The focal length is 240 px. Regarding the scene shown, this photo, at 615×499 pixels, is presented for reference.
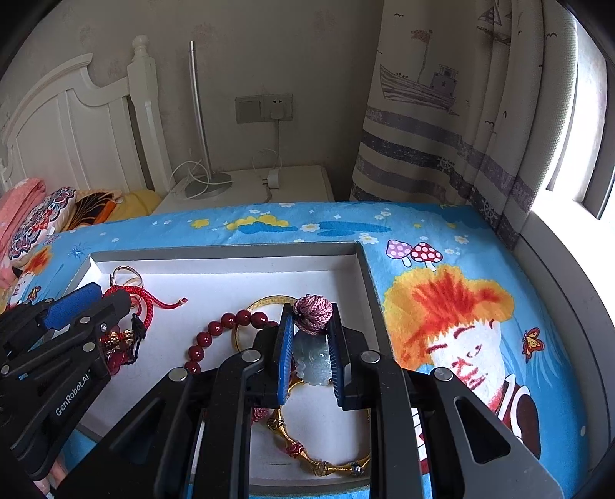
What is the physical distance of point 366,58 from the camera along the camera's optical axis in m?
0.509

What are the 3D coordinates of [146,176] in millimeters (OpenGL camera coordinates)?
(-594, 284, -686)

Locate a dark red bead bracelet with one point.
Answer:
(215,330)

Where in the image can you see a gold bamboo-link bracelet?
(323, 465)

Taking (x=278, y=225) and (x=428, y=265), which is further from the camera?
(x=278, y=225)

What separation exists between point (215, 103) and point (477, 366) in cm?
82.6

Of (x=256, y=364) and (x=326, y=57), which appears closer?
(x=256, y=364)

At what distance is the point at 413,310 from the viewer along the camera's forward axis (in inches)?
6.82

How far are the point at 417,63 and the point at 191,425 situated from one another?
0.524m

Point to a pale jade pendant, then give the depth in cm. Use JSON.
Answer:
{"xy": [313, 361], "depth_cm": 10.7}

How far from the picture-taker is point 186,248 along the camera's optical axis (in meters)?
0.186

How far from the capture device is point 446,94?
1.034 feet

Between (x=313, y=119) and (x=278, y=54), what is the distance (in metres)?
0.239

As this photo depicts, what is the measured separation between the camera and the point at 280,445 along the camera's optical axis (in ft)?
0.334

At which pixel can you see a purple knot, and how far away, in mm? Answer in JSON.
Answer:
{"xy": [313, 313], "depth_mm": 100}

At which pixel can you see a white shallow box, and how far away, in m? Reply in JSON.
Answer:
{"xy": [215, 292], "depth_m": 0.185}

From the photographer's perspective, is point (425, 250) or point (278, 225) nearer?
point (425, 250)

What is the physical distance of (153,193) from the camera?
663mm

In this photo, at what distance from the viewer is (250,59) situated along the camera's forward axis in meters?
0.503

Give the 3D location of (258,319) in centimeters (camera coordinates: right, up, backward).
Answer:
(-3.3, -4.3, -15.1)

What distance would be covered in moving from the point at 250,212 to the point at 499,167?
32.9 centimetres

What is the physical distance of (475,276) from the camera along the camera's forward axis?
198 millimetres
